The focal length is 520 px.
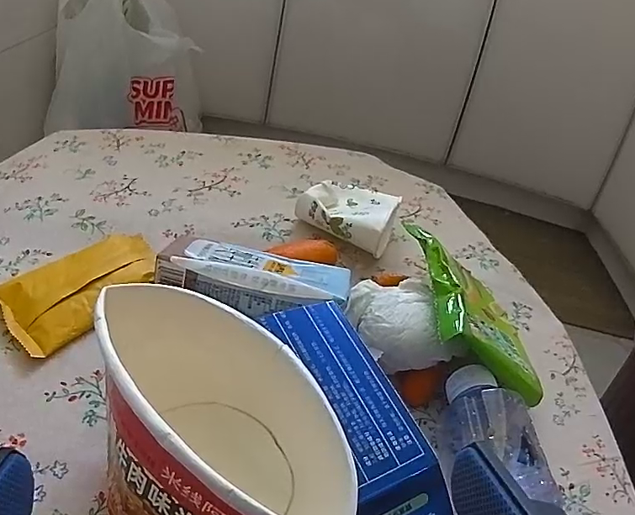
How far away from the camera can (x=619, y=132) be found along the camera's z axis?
3.440ft

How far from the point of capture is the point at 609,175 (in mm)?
1109

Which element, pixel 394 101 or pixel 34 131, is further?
pixel 394 101

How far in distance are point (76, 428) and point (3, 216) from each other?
0.772ft

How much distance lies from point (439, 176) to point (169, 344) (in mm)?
1020

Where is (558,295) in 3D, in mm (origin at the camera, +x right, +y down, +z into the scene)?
(491, 65, 973)

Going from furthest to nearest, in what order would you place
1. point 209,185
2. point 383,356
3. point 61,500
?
point 209,185, point 383,356, point 61,500

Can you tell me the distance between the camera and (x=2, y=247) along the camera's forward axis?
35.4 cm

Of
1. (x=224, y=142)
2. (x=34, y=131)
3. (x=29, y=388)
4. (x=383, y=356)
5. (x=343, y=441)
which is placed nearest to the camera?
(x=343, y=441)

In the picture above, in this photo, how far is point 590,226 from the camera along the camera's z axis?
3.947 feet

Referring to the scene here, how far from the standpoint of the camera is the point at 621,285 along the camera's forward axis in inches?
41.09

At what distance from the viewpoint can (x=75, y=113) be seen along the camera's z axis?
81.9cm

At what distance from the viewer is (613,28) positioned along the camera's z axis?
35.97 inches

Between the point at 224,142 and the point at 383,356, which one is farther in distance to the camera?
the point at 224,142

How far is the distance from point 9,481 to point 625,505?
36.2 cm

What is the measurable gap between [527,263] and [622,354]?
0.920ft

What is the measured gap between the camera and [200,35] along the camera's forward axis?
0.97m

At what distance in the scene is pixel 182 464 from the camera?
0.16m

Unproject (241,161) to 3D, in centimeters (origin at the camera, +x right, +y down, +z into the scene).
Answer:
(-7.8, -10.2, 53.9)

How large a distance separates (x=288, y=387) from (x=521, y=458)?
0.435 feet

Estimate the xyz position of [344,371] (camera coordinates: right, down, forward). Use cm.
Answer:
(1.4, 5.7, 25.7)

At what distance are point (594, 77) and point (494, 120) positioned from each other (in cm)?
26.3

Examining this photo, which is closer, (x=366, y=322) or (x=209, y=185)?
(x=366, y=322)
